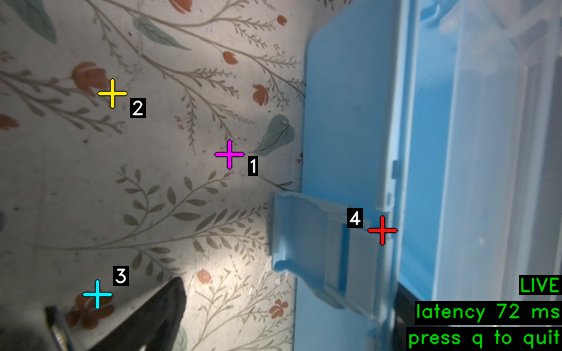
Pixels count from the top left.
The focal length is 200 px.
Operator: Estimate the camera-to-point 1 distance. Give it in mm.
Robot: Somewhere near 114 mm.
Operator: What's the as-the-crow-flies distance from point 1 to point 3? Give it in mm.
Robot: About 85 mm.
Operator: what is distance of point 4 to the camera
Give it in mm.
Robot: Its depth is about 80 mm.
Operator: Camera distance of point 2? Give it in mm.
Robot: The depth is 85 mm.
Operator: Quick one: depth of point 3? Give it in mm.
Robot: Its depth is about 88 mm.
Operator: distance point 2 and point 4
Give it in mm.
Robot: ~127 mm
